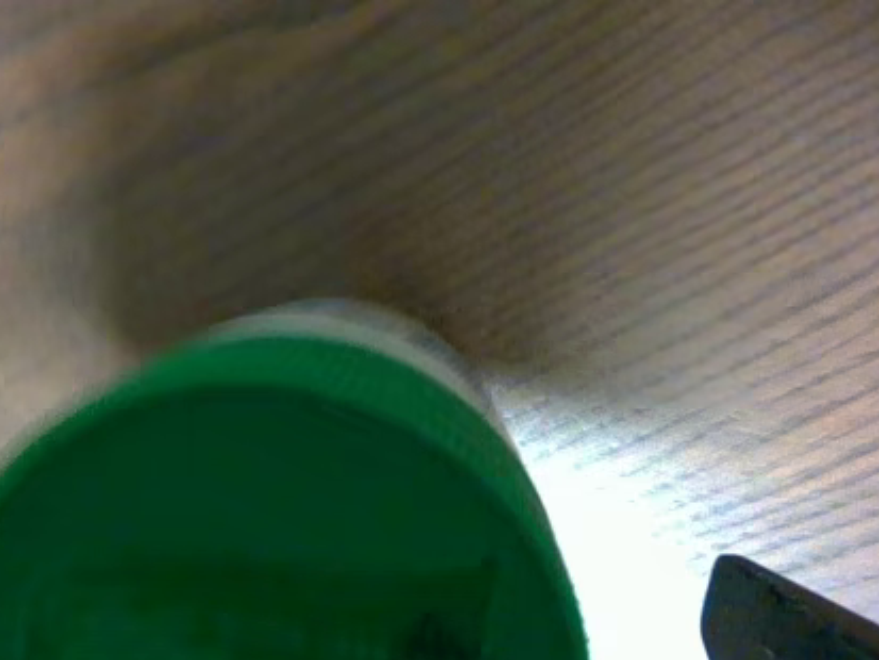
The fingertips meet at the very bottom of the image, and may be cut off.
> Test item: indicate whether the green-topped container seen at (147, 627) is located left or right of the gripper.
Left
